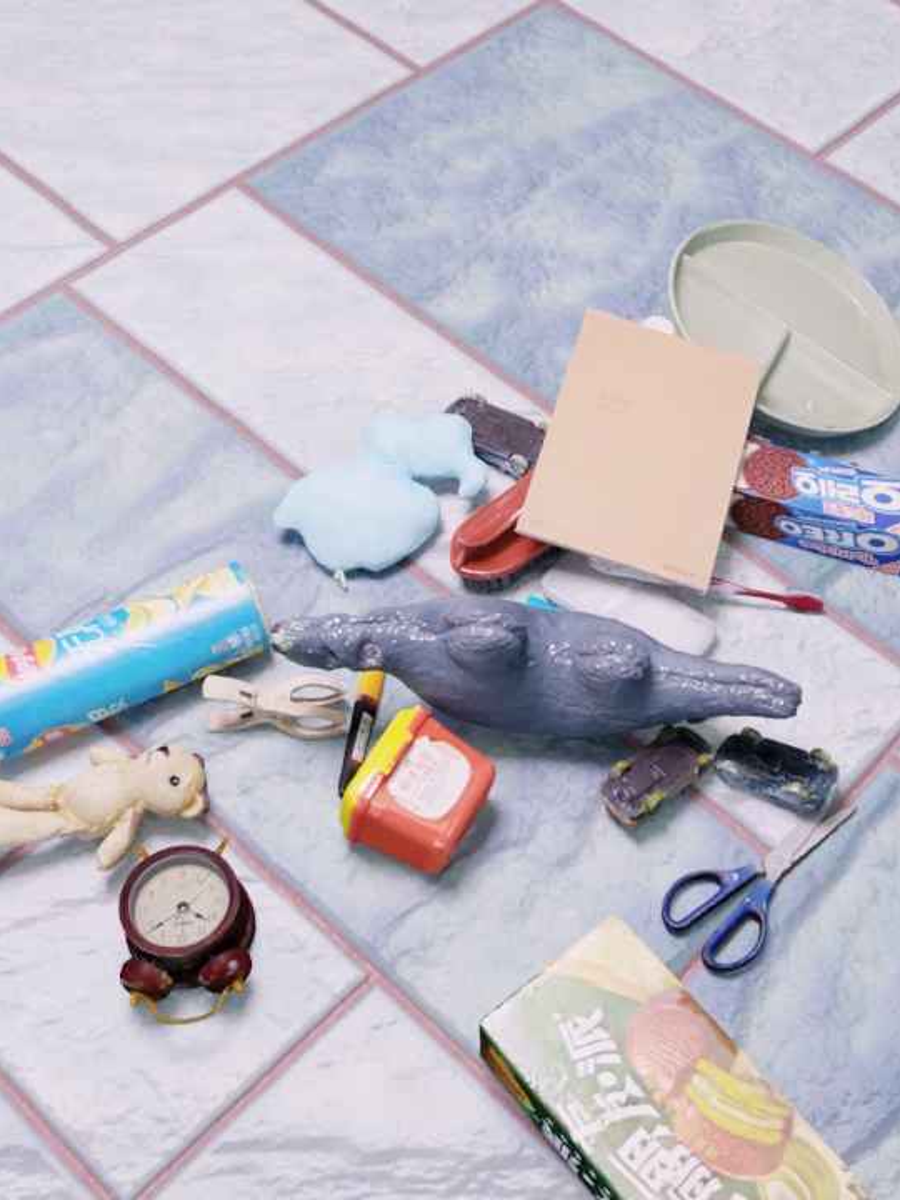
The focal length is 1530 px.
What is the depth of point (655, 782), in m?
1.057
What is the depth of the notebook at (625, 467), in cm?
117.6
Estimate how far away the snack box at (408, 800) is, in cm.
102.9
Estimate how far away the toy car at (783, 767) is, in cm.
108.4
